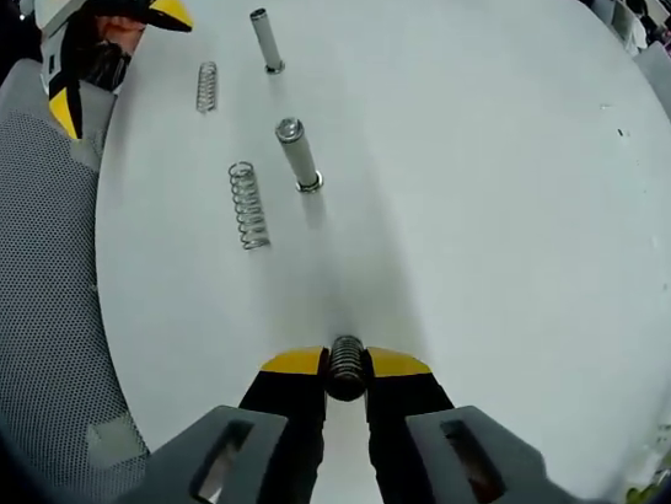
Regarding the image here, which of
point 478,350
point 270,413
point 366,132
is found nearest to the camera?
point 270,413

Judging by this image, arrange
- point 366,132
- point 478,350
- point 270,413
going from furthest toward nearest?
point 366,132 > point 478,350 > point 270,413

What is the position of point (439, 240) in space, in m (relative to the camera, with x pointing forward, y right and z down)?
(0.148, 0.062, -0.007)

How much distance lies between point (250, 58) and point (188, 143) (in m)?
0.105

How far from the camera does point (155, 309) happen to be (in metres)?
0.143

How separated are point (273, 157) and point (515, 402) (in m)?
0.236

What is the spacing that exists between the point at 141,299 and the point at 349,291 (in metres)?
0.144

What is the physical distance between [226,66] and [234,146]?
0.349 ft

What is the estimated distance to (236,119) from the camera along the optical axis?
17.0cm

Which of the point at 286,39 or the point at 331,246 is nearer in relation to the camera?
the point at 331,246

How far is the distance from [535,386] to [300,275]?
182mm

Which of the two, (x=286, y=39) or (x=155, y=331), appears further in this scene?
(x=286, y=39)

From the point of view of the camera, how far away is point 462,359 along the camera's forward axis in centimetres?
13.3

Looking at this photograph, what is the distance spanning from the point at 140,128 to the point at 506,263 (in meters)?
0.324

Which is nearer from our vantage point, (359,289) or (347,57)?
(359,289)

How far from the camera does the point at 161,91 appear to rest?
18.5 centimetres

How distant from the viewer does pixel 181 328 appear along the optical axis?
14.0 centimetres

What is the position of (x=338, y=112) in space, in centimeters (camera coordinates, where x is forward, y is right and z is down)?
(16.8, 0.2, -10.0)

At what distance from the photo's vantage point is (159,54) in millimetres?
202

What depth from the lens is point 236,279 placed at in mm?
146

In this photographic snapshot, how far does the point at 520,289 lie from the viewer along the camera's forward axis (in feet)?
0.459

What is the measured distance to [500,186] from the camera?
6.11 inches

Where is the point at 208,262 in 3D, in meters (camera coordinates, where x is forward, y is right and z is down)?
(0.148, -0.079, 0.007)
